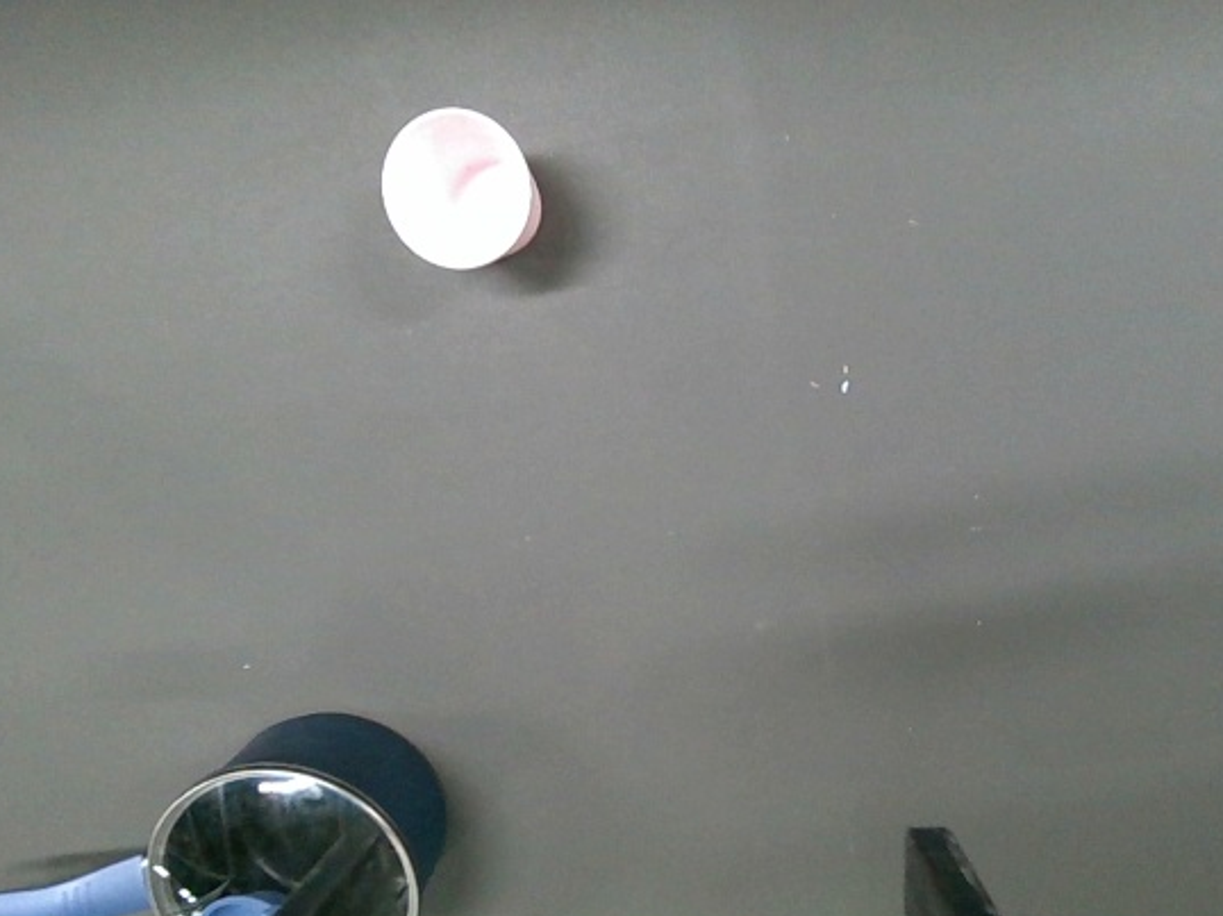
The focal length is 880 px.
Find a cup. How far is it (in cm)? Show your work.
Pixel: (460, 194)
Opposite edges: (426, 115), (488, 264)
Apparent size = √((488 − 426)² + (264 − 115)²) = 161 px
Actual size ≈ 7.9 cm
Depth = focal length × actual size ÷ apparent size = 880 × 7.9 ÷ 161 = 43.2 cm
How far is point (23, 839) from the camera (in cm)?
64.1
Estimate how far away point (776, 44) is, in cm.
49.7
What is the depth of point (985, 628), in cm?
59.1
